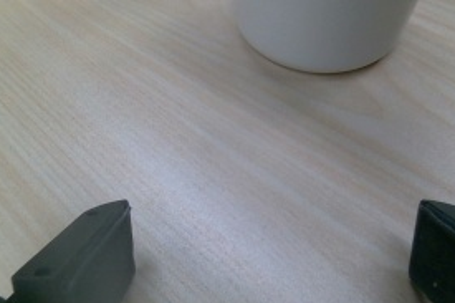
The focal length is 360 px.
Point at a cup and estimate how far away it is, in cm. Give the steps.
Position in the image: (321, 37)
Edge pixels: (245, 36), (397, 36)
Span in pixels = 397 − 245 = 152 px
Actual span ≈ 5.7 cm
Depth = focal length × actual span ÷ span in pixels = 360 × 5.7 ÷ 152 = 13.5 cm
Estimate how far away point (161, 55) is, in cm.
14.8
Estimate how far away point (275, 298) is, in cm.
10.0
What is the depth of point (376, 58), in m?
0.138
